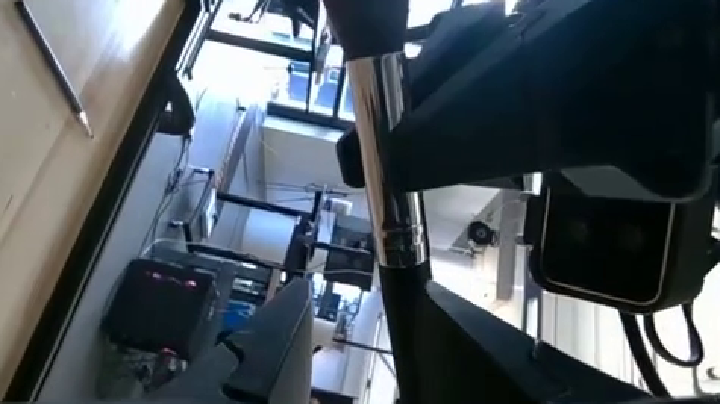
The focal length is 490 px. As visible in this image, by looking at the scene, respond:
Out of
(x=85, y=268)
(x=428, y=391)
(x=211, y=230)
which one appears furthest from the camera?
(x=211, y=230)

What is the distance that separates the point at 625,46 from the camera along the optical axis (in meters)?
0.116

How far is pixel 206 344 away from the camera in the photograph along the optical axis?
2.955 meters

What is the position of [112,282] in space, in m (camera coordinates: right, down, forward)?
(-1.361, 0.442, 2.596)

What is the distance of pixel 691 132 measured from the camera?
122mm

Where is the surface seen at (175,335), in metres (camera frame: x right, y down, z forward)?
(-1.053, 0.759, 2.703)

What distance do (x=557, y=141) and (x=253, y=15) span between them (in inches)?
153.60

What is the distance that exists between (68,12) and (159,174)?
9.259ft

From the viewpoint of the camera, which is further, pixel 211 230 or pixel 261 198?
pixel 261 198

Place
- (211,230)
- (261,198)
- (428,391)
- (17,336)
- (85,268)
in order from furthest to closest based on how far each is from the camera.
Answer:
(261,198), (211,230), (85,268), (17,336), (428,391)

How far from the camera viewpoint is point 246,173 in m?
4.734

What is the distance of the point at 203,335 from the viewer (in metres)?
2.882

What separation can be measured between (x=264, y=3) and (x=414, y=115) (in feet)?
12.841

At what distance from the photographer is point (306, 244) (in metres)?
3.453

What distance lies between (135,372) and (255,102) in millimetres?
2721

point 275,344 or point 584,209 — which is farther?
point 584,209

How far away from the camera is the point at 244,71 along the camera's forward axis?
4.253 m

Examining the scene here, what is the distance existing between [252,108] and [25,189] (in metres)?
4.497

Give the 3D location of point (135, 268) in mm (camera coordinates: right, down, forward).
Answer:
(-1339, 398, 2827)

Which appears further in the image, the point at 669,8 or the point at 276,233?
the point at 276,233

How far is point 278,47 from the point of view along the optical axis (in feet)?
10.728

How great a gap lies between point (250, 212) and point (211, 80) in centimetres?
118.5

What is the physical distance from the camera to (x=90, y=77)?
385 mm
